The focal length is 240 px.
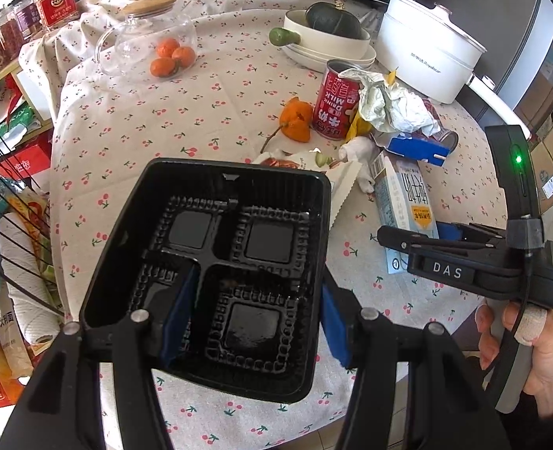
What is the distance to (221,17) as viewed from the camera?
1.077 ft

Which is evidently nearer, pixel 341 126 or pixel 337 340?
pixel 337 340

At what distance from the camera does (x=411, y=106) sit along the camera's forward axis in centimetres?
17.8

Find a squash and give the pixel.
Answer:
[332, 19]

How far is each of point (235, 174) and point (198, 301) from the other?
2.85 inches

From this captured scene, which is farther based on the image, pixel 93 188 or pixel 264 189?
pixel 93 188

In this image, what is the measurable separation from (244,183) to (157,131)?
0.588 feet

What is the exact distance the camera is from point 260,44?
35.8 centimetres

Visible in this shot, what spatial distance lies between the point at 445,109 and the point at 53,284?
704mm

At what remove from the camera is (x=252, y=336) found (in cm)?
11.3

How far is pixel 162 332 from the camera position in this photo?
68 millimetres

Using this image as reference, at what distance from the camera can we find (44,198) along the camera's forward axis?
0.226 m

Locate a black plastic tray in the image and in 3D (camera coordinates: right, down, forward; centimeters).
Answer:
(209,266), at (-3.4, 2.1, 11.9)

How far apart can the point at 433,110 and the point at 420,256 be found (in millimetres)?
279

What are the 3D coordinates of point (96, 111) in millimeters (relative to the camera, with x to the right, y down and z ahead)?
(-254, -159, 246)

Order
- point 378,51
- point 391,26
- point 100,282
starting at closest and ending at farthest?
point 100,282, point 391,26, point 378,51

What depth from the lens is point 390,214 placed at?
8.22 inches

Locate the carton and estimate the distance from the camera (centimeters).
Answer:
[405, 203], 20.0 centimeters

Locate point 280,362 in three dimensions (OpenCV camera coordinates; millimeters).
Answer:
(3, 66, 104)

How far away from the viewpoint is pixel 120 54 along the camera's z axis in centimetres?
22.9
